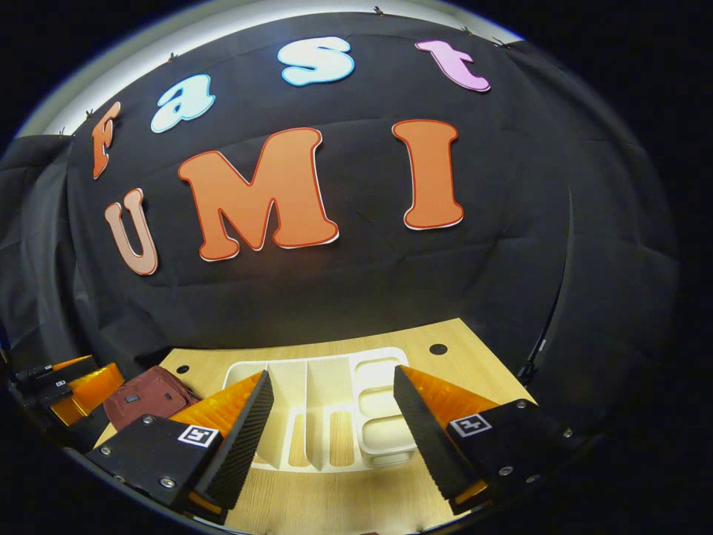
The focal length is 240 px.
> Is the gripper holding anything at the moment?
No, its jaws are open and empty
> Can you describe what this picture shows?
A wide-angle view past two black and orange gripper fingers shows a pale divided tray on a wooden table, with a dark red object to the left and colourful letters spelling "Fast UMI" on a black cloth backdrop.
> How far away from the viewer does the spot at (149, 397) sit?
333 mm
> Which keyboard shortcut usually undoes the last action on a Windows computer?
Ctrl+Z
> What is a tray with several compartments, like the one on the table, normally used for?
Sorting and storing small items
